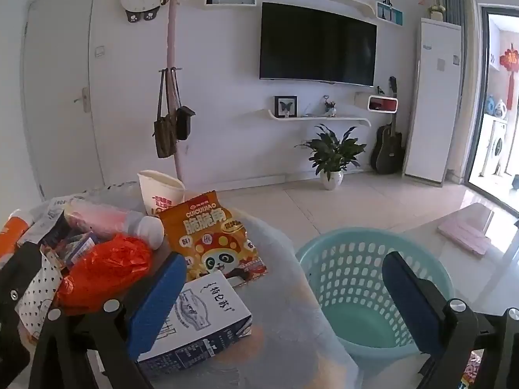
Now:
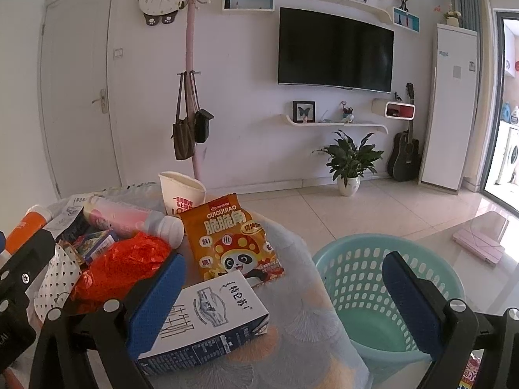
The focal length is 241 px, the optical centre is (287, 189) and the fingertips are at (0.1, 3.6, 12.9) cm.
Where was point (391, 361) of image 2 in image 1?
[381, 358]
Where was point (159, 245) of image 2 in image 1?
[139, 247]
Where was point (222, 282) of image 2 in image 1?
[203, 283]
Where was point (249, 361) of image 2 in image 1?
[234, 364]
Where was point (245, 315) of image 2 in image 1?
[227, 317]
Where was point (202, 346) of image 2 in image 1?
[186, 350]
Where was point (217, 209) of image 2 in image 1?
[196, 208]
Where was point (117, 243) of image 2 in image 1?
[97, 246]
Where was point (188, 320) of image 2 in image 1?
[170, 324]
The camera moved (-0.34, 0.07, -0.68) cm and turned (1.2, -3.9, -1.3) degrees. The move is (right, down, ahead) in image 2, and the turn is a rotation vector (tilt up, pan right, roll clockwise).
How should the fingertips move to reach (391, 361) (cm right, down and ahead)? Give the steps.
Same point in image 1: (381, 358)
Lens distortion: too large to triangulate
Estimated depth ≈ 19.9 cm
Right of the camera ≈ 11.6 cm
Down from the camera ≈ 19.3 cm
From the fingertips = (right, down, depth) - fingertips = (11.6, 19.3, 19.9) - (0.1, 3.6, 12.9) = (11.5, 15.7, 7.0) cm
Between the fingers? no
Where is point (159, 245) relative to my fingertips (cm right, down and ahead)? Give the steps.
Same point in image 1: (139, 247)
Lens distortion: too large to triangulate
Estimated depth ≈ 19.7 cm
Right of the camera ≈ -11.9 cm
Down from the camera ≈ 5.2 cm
From the fingertips = (right, down, depth) - fingertips = (-11.9, 5.2, 19.7) - (0.1, 3.6, 12.9) = (-12.0, 1.6, 6.8) cm
Between the fingers? no
